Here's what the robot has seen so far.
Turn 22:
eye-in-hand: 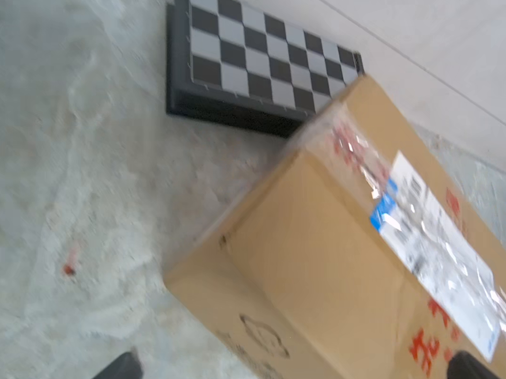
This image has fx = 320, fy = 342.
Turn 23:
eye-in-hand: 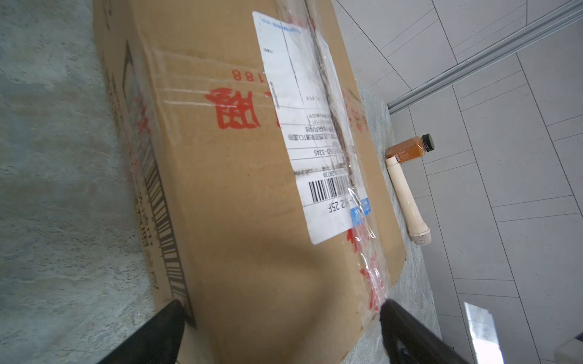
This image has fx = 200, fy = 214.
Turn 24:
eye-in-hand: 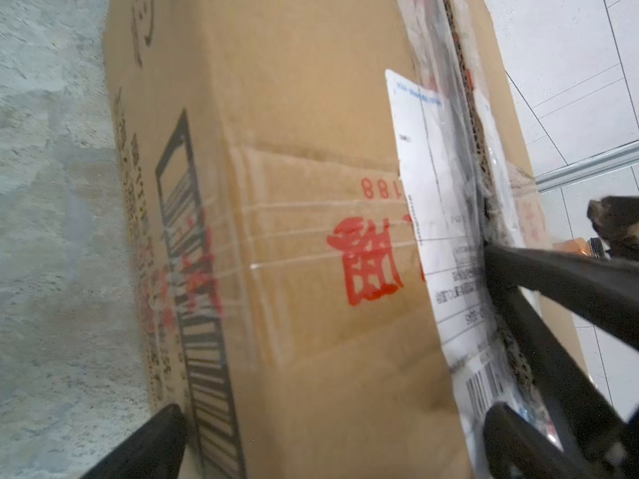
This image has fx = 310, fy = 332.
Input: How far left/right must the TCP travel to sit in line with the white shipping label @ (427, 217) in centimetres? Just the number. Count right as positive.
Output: +2.9
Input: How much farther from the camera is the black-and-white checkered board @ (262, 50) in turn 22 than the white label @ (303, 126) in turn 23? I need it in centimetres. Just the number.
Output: 22.0
